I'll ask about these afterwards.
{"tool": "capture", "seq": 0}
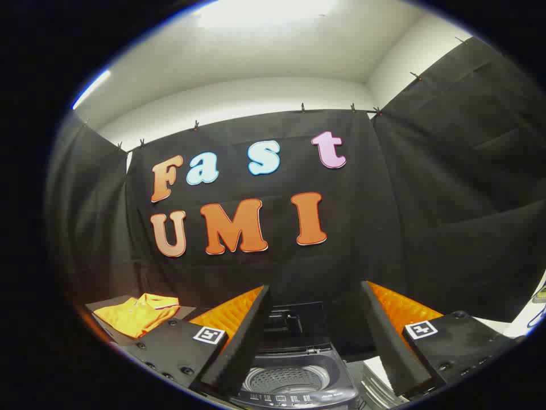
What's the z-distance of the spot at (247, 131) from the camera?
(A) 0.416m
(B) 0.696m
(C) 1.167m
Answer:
(C)
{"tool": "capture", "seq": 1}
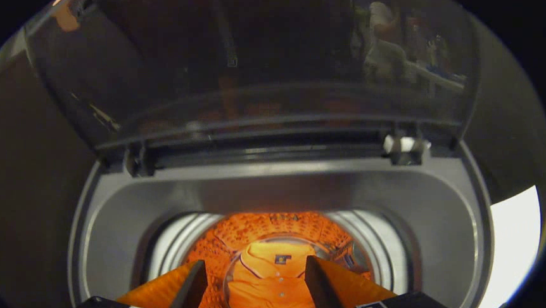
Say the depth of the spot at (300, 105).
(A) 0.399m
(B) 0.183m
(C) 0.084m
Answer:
(B)
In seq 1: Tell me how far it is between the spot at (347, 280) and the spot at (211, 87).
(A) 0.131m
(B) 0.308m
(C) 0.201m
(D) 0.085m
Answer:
(C)
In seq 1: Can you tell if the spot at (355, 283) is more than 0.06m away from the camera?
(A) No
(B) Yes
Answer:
(B)
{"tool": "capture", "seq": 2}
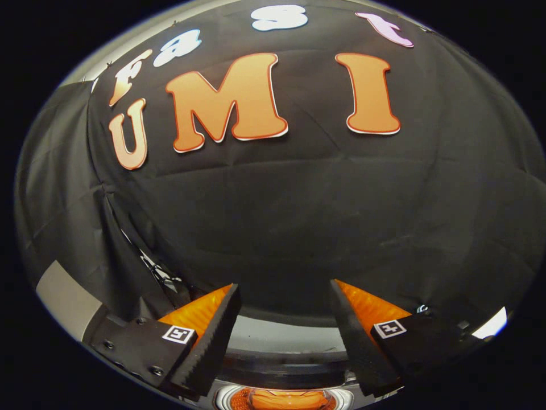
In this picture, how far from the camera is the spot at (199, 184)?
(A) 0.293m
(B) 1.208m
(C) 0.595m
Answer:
(C)
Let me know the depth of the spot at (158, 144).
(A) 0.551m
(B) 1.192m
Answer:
(A)
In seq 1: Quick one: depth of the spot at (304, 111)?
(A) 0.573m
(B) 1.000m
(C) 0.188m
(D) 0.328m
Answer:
(C)
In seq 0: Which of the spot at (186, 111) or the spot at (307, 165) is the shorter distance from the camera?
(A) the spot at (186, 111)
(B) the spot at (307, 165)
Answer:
(B)
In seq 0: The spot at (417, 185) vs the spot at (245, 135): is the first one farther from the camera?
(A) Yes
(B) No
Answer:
(B)
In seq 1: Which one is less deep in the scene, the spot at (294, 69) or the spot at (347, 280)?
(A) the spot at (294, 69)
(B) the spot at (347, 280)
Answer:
(B)
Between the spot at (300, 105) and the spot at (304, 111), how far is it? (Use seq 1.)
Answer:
0.009m
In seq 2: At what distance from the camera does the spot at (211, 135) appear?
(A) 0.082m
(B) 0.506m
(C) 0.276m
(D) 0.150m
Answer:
(B)
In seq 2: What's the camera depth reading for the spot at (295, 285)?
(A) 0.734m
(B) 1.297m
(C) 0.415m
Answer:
(A)
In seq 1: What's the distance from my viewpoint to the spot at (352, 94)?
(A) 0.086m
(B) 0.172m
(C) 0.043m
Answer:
(B)
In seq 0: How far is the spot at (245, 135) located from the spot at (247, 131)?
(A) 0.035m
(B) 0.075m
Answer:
(A)
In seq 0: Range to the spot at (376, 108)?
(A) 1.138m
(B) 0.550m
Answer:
(A)
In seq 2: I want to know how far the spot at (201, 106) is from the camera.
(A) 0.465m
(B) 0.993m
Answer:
(A)
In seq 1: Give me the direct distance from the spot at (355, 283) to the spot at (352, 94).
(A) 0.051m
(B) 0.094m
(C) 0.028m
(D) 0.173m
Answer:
(D)
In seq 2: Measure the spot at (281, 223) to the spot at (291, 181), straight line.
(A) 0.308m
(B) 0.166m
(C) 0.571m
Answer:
(B)
